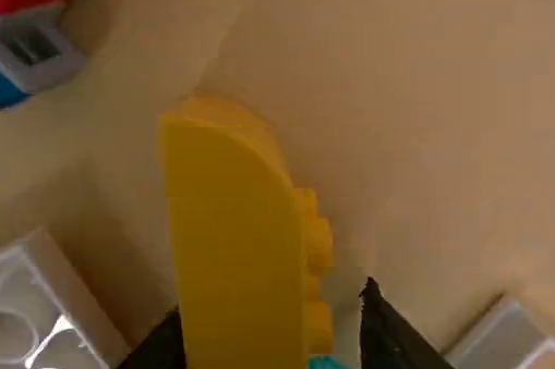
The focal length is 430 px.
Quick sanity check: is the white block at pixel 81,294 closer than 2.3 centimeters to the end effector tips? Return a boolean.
false
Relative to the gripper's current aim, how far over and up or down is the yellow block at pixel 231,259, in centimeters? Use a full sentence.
Pointing the fingers straight at the yellow block at pixel 231,259 calls for a shift of 0.8 centimeters left and 3.0 centimeters up.
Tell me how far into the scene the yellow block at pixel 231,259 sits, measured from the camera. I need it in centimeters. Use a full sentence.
Along the camera's viewing axis, the yellow block at pixel 231,259 is 6.7 centimeters out.
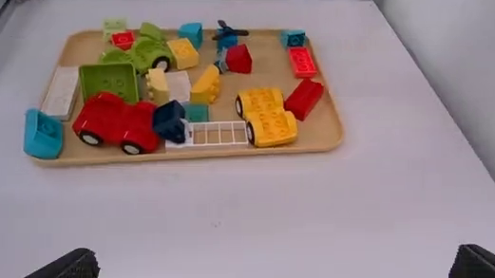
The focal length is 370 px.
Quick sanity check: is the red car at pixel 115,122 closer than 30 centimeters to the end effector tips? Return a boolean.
false
